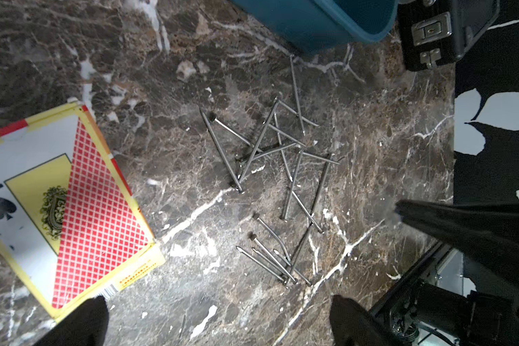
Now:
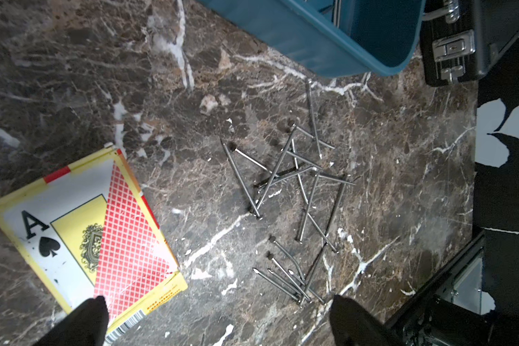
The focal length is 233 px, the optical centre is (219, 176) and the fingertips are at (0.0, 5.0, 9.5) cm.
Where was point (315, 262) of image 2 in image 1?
[301, 242]
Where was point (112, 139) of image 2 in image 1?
[79, 99]
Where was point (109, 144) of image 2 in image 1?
[73, 99]
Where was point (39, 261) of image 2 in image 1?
out of view
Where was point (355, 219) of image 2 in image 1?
[340, 200]
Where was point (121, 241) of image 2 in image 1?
[88, 207]
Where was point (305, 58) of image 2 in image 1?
[285, 28]
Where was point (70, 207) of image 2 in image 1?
[28, 165]
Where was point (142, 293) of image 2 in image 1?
[113, 266]
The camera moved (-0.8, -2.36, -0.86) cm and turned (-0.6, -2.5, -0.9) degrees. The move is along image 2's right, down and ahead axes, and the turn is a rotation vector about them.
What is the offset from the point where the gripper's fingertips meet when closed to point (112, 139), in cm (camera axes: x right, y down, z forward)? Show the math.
Match in image 1: (79, 99)
Lens distortion: small
With the camera's turn undone = (79, 99) rotated by (0.6, 2.5, 0.9) degrees = (93, 96)
Disparity in y = 96 - 139 = -43 px
Pixels from centre = 96 - 176 = -80 px
Depth = (focal length * move down - pixels from centre * move ahead) / disparity = (233 * (-2.36) - (-80) * (-0.86)) / (-43) = (-549.88 - 68.8) / (-43) = -618.68 / (-43) = 14.4 cm
Right of the camera ≈ -6.6 cm
Down from the camera ≈ -2.1 cm
Offset = (right, down, depth) - fingertips = (-6.6, -2.1, 14.4) - (0.0, 5.0, 9.5) = (-6.6, -7.1, 4.9) cm
Would closing now pinch that exact spot? no
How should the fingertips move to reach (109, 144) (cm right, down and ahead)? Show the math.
Match in image 1: (73, 99)
Lens distortion: small
With the camera's turn undone = (73, 99) rotated by (0.6, 2.5, 0.9) degrees = (88, 96)
Disparity in y = 96 - 144 = -48 px
Pixels from centre = 96 - 176 = -80 px
Depth = (focal length * move down - pixels from centre * move ahead) / disparity = (233 * (-2.36) - (-80) * (-0.86)) / (-48) = (-549.88 - 68.8) / (-48) = -618.68 / (-48) = 12.9 cm
Right of the camera = (x - centre x) * depth / focal length = (109 - 219) * 12.9 / 233 = -6.1 cm
Down from the camera = (y - centre y) * depth / focal length = (144 - 176) * 12.9 / 233 = -1.8 cm
Offset = (right, down, depth) - fingertips = (-6.1, -1.8, 12.9) - (0.0, 5.0, 9.5) = (-6.1, -6.8, 3.4) cm
Would closing now pinch that exact spot? no
